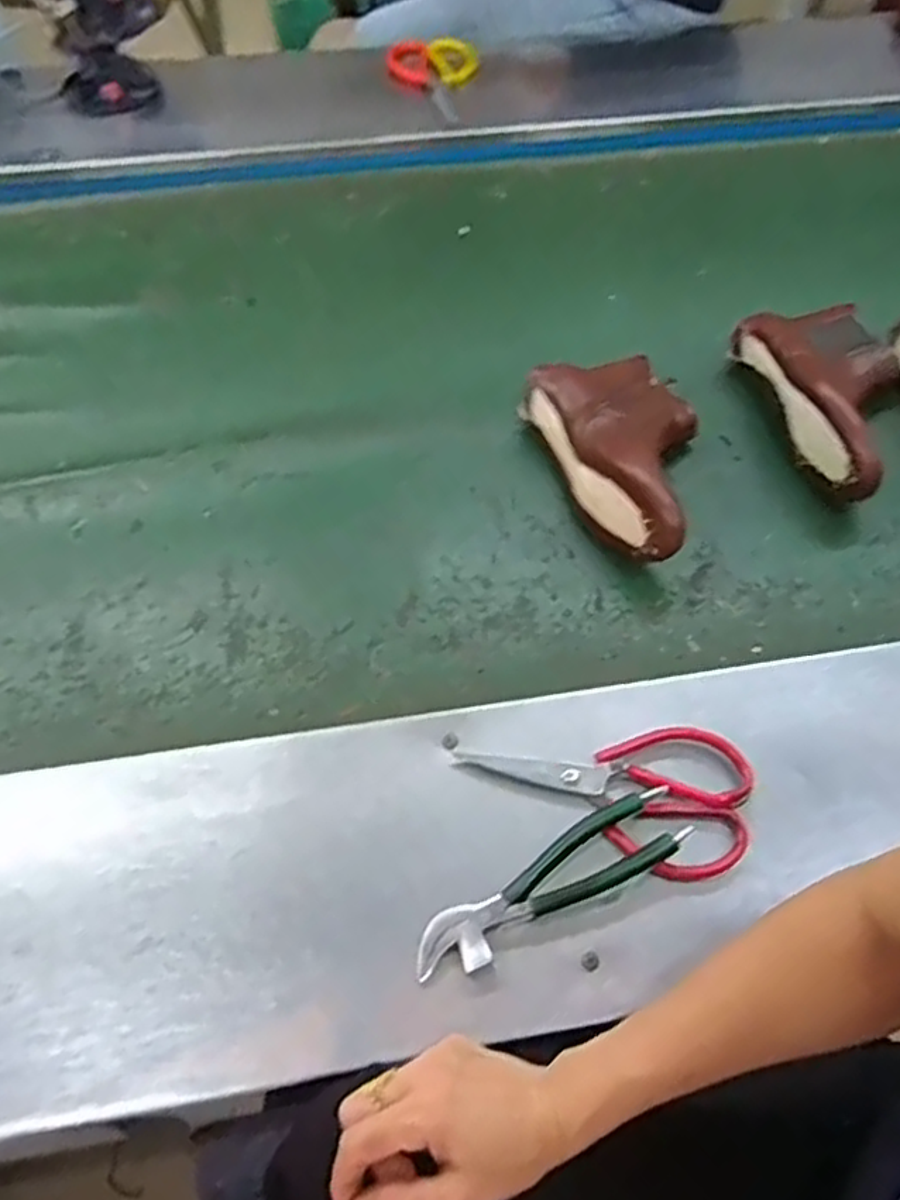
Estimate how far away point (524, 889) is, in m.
0.556
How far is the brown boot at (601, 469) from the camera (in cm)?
77.0
